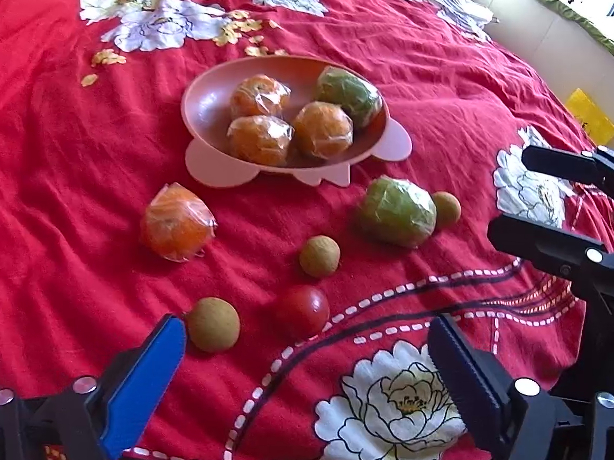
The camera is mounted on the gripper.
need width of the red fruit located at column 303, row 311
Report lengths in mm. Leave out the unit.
26
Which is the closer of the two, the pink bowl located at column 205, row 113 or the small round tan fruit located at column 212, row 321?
small round tan fruit
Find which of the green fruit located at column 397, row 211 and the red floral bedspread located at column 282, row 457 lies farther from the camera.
green fruit
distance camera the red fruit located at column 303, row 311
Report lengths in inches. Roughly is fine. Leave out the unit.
6
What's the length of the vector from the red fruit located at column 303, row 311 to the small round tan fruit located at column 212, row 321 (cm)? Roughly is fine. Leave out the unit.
4
